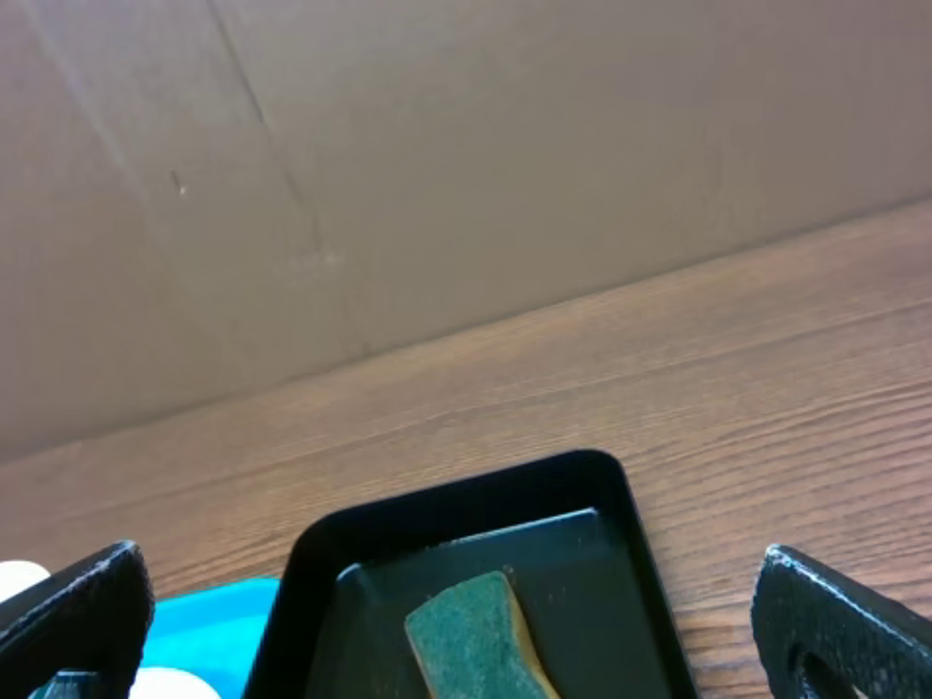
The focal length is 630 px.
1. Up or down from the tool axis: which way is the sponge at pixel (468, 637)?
down
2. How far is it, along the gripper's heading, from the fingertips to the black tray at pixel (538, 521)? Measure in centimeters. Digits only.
21.3
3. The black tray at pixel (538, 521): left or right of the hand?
right
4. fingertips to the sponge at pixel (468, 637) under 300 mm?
yes
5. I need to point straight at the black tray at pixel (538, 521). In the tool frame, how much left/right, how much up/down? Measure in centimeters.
right 5.0, down 16.7
